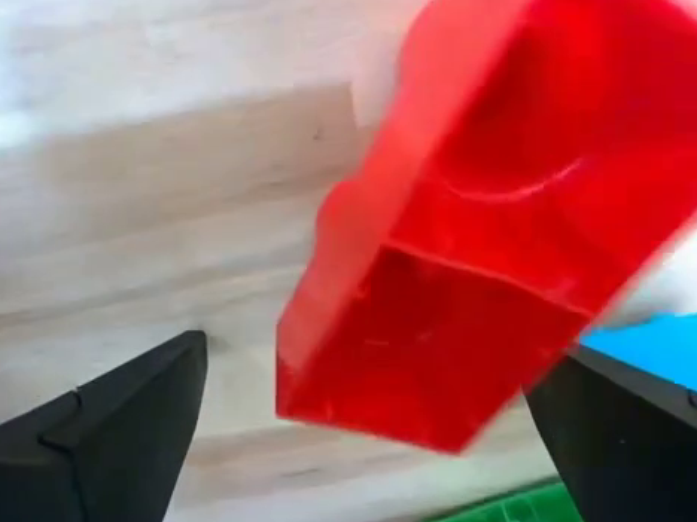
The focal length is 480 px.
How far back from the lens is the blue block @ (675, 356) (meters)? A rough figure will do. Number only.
0.10
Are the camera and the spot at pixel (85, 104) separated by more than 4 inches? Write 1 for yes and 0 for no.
0
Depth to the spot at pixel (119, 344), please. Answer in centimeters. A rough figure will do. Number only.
11
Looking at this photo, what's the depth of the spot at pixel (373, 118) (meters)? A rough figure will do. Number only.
0.08
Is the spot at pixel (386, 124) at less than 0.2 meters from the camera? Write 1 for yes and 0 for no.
1
